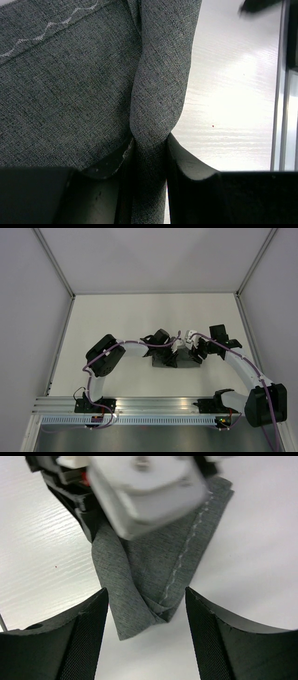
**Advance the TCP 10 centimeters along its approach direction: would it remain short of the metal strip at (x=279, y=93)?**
No.

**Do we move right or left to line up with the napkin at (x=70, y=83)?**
Left.

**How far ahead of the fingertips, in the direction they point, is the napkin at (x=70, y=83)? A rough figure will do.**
2 centimeters.

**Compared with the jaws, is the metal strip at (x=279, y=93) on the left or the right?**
Right.

